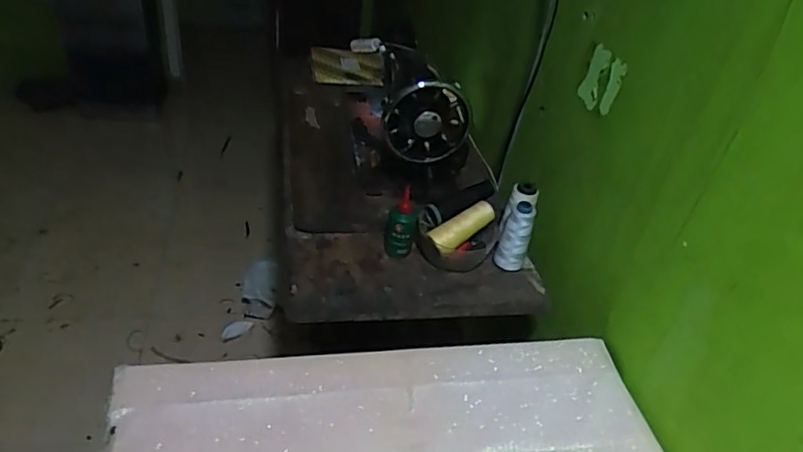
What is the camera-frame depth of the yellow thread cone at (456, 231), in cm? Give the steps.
Edges: (434, 245), (493, 208)
True size parallel to the image plane ≈ 10.6 cm
Size in the image = √((493 − 434)² + (245 − 208)²) = 70 px
Focal length ≈ 570 px
Distance from the camera = focal length × true size / size in the image = 570 × 10.6 / 70 = 86.3 cm
